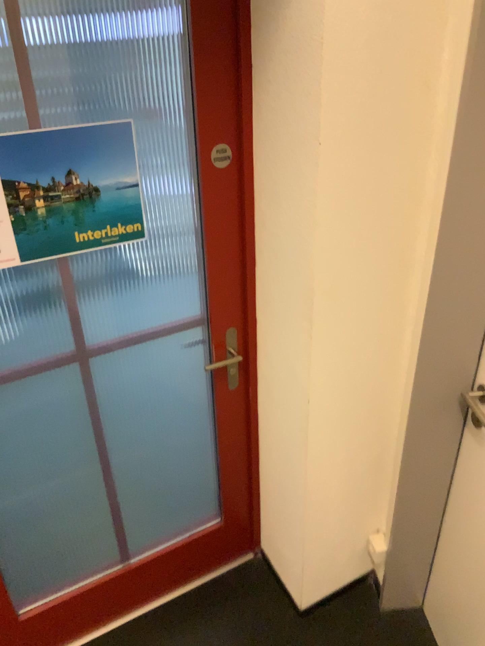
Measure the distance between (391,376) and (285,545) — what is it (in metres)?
0.76

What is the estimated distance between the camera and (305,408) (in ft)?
5.03

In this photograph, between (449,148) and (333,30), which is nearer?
(333,30)

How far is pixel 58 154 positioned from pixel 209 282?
0.53 metres

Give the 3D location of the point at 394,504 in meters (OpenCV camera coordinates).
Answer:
(0.49, 0.60, 1.73)

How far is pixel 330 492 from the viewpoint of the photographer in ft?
5.65

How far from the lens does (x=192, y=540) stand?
1986 mm

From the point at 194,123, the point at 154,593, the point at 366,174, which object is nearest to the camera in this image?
the point at 366,174

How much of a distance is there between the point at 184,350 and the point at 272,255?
44 cm

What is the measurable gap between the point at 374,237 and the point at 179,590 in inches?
60.6

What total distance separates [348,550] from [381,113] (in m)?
1.49

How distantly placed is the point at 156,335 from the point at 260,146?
62cm

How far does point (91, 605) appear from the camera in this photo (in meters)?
1.88

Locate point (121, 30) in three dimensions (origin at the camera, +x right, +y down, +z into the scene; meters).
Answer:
(-0.27, -0.64, 1.21)

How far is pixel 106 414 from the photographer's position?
1.64m

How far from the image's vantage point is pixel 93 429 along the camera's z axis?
1661mm

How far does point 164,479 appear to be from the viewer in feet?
5.99

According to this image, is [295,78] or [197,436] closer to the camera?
[295,78]

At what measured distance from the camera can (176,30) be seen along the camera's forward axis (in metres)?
1.24

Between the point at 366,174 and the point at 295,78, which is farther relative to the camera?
the point at 366,174

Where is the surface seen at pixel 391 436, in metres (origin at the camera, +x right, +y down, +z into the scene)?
(0.48, 0.38, 1.72)

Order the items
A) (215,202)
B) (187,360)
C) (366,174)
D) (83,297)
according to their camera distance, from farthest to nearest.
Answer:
(83,297) > (187,360) > (215,202) > (366,174)

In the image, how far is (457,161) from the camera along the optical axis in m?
1.17
